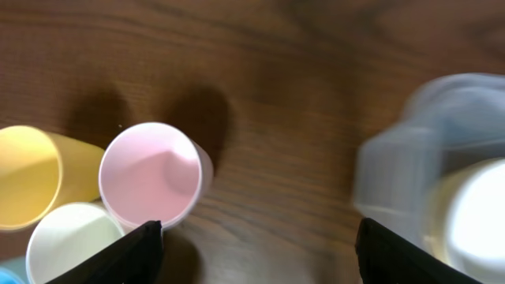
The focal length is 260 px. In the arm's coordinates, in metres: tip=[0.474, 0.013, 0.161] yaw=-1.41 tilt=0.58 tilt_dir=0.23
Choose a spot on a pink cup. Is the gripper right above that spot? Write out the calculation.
Pink cup: at (156, 169)
Where the gripper would land: (260, 195)
Gap right in the picture ≈ -0.105 m
Gap up in the picture ≈ 0.025 m
Picture right, in the arm's axes = (cos(yaw), sin(yaw)) = (cos(-1.41), sin(-1.41)) = (0.160, -0.987)
Picture up, in the arm's axes = (-sin(yaw), cos(yaw)) = (0.987, 0.160)
Move = gap right · picture right + gap up · picture up = -0.105 · (0.160, -0.987) + 0.025 · (0.987, 0.160) = (0.008, 0.108) m
New position = tip + move = (0.474, 0.013) + (0.008, 0.108) = (0.482, 0.121) m
Distance to move = √(0.008² + 0.108²) = 0.108 m
Lined up (within 0.02 m)? 0.108 ≥ 0.02, so no
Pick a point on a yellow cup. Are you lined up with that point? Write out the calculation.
Yellow cup: at (50, 162)
Where the gripper would land: (260, 195)
Gap right in the picture ≈ -0.205 m
Gap up in the picture ≈ 0.030 m
Picture right, in the arm's axes = (cos(yaw), sin(yaw)) = (cos(-1.41), sin(-1.41)) = (0.160, -0.987)
Picture up, in the arm's axes = (-sin(yaw), cos(yaw)) = (0.987, 0.160)
Move = gap right · picture right + gap up · picture up = -0.205 · (0.160, -0.987) + 0.030 · (0.987, 0.160) = (-0.003, 0.207) m
New position = tip + move = (0.474, 0.013) + (-0.003, 0.207) = (0.471, 0.220) m
Distance to move = √((-0.003)² + 0.207²) = 0.207 m
Lined up (within 0.02 m)? 0.207 ≥ 0.02, so no
